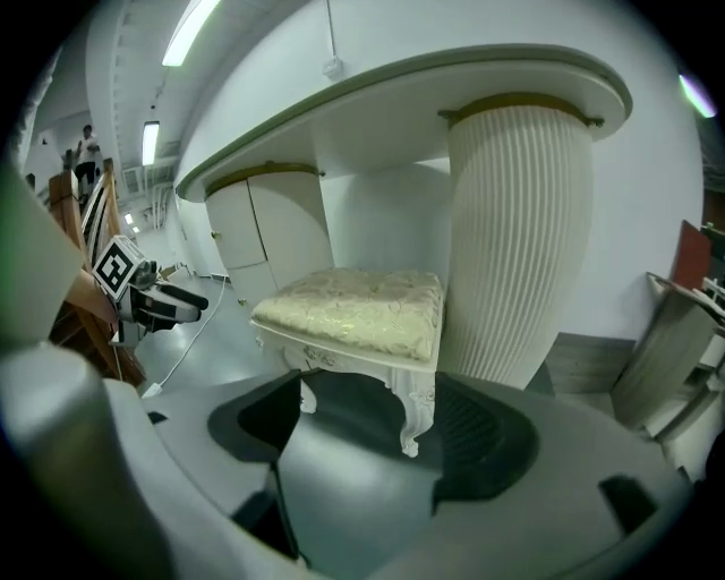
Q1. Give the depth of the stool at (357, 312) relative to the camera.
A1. 24 cm.

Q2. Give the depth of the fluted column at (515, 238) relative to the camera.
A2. 20 cm.

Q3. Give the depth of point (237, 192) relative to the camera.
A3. 34 cm.

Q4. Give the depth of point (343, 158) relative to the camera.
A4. 43 cm.

